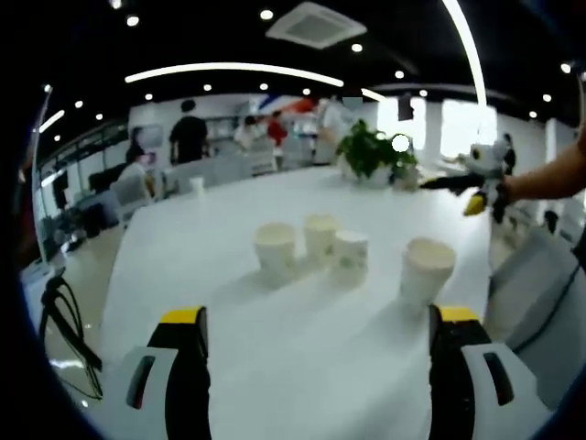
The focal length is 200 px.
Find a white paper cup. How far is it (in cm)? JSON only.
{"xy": [276, 237], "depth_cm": 28.6}
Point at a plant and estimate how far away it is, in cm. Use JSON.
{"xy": [367, 150], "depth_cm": 78.7}
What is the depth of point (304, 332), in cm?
22.3
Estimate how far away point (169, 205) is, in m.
0.72
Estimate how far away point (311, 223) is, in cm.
33.1
